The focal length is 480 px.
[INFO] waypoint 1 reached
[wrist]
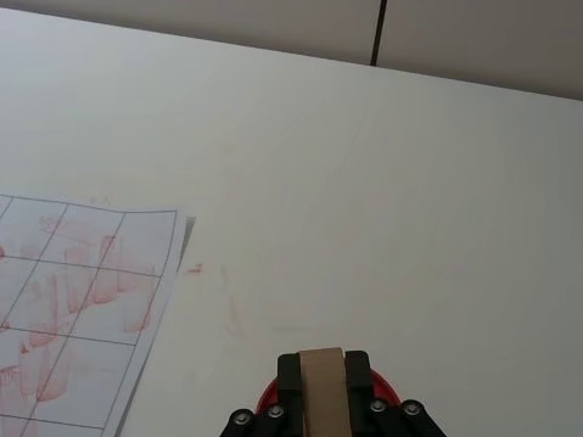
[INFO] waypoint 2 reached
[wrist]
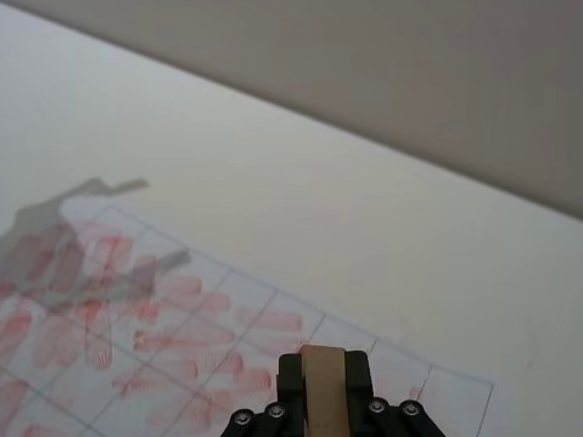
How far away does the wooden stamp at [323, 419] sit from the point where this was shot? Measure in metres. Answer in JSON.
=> {"answer_m": 0.147}
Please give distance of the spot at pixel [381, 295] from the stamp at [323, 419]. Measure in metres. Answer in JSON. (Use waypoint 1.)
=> {"answer_m": 0.113}
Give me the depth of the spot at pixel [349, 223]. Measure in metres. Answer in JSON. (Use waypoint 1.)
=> {"answer_m": 0.280}
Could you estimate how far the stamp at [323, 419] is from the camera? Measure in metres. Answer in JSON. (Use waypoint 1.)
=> {"answer_m": 0.148}
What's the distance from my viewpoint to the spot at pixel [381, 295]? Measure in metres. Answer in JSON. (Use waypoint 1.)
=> {"answer_m": 0.252}
